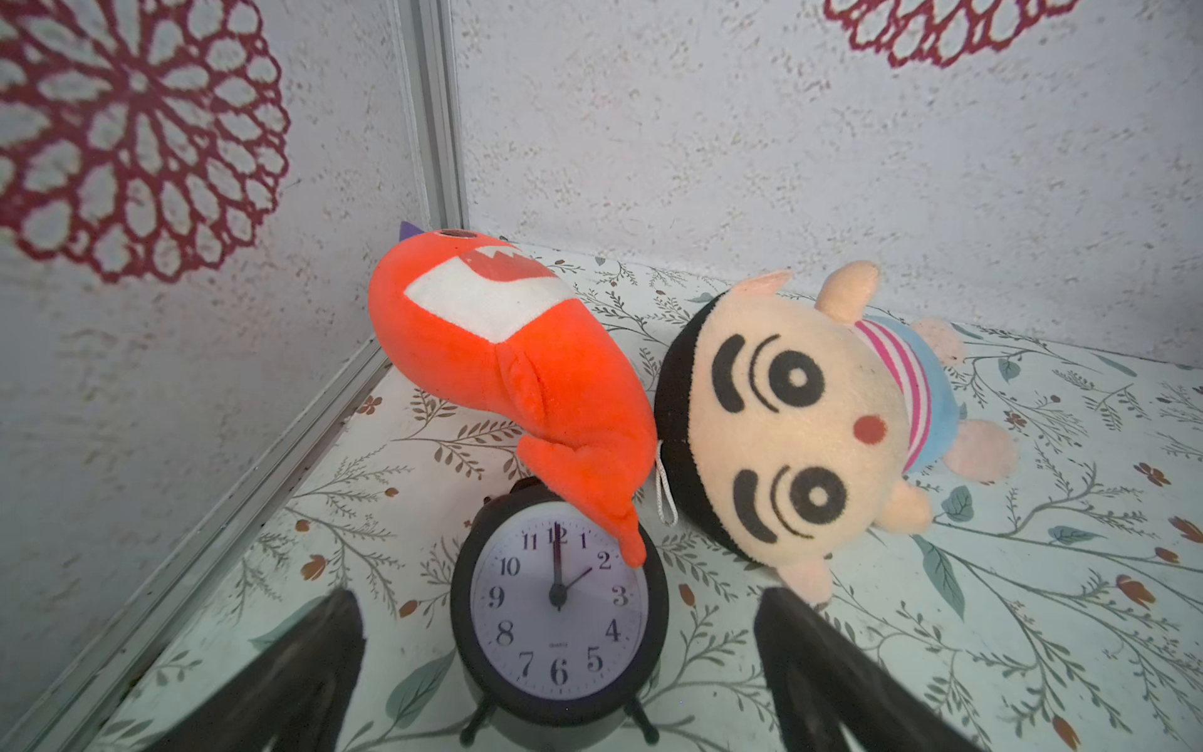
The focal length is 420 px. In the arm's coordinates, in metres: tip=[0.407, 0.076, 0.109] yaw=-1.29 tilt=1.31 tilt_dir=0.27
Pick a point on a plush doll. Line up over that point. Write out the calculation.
Plush doll: pixel (804, 400)
Spot straight below the gripper: (568, 693)
Offset right in the image ≈ 0.086 m
Offset up in the image ≈ 0.072 m
Image right, in the arm's axes = (cos(yaw), sin(yaw)) = (cos(-1.29), sin(-1.29)) = (0.277, -0.961)
Image up, in the arm's axes = (-sin(yaw), cos(yaw)) = (0.961, 0.277)
Move = offset right · image right + offset up · image up = 0.086 · (0.277, -0.961) + 0.072 · (0.961, 0.277) = (0.093, -0.063) m
Target = tip + move = (0.407, 0.076) + (0.093, -0.063) = (0.500, 0.013) m
Length of the move = √(0.093² + (-0.063)²) = 0.112 m
Lined up before moving (within 0.02 m)? 0.112 ≥ 0.02, so no
